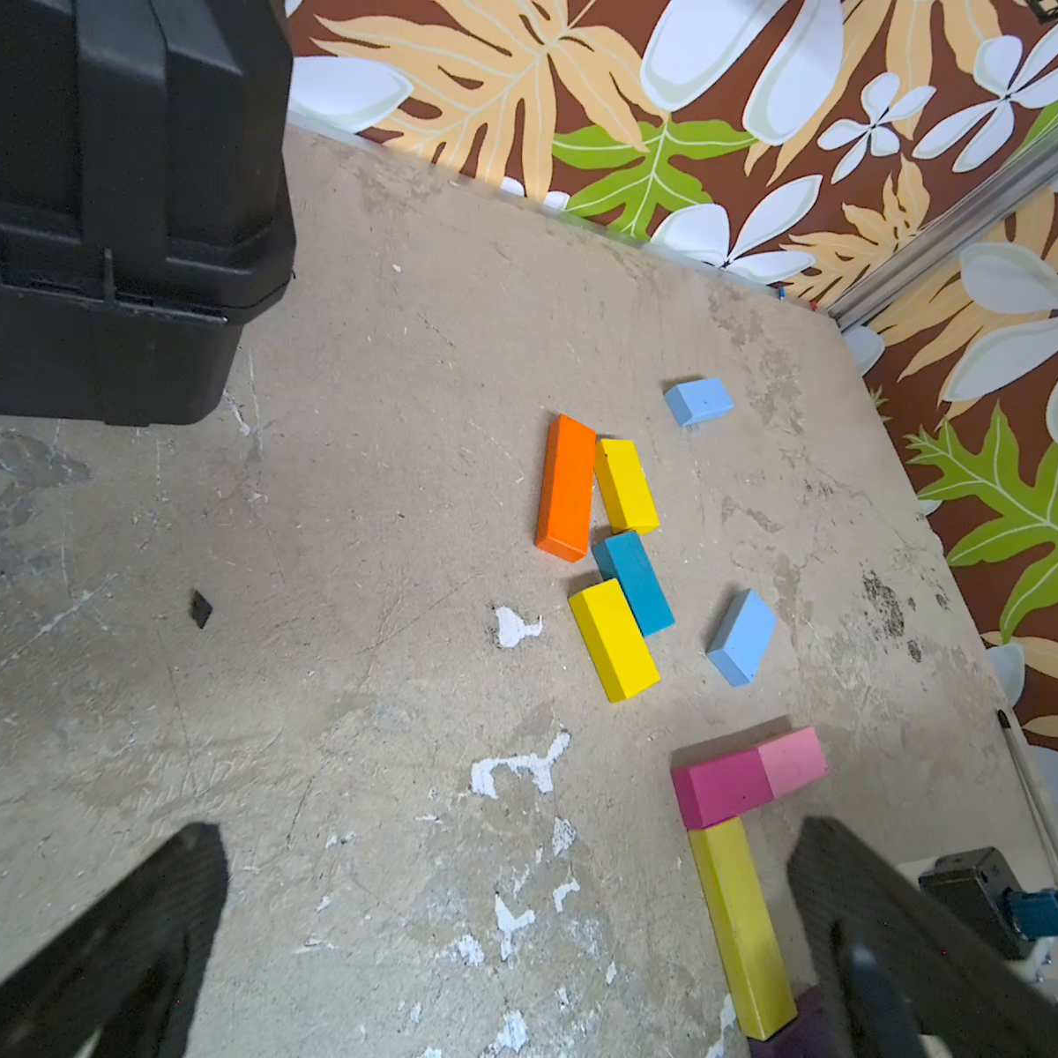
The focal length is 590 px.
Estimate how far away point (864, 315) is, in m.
0.758
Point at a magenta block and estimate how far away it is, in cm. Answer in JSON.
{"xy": [721, 787], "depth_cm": 33.1}
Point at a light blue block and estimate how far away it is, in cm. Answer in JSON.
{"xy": [750, 622], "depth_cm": 39.9}
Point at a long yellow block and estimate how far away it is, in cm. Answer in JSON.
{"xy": [756, 979], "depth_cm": 29.8}
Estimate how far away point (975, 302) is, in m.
0.672
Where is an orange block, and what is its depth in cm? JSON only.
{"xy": [568, 468], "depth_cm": 36.9}
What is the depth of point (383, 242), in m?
0.386
